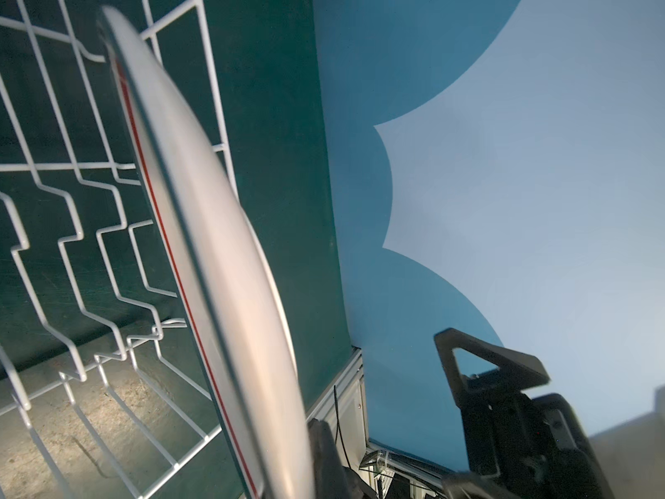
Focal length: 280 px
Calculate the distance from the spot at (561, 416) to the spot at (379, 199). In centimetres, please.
That's roughly 41.1 cm.
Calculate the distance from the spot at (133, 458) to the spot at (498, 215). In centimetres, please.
That's roughly 57.4 cm.
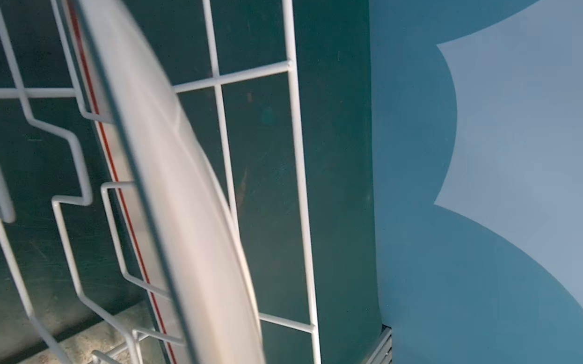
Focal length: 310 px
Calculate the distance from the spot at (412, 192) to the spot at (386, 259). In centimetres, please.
That's roughly 13.2 cm.
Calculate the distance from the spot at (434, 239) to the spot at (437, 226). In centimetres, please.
That's roughly 2.2 cm.
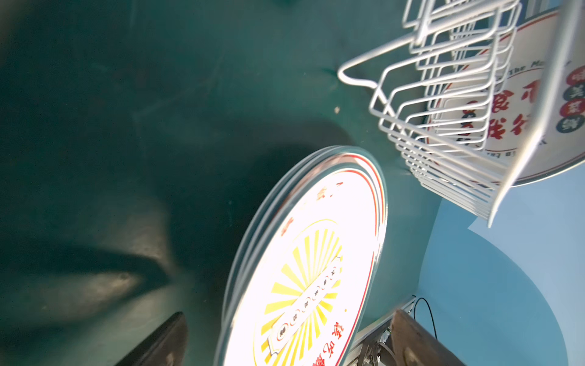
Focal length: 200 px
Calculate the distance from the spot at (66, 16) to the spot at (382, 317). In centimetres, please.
That's roughly 55.6 cm.
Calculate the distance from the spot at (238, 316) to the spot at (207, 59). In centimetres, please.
That's roughly 11.3 cm.
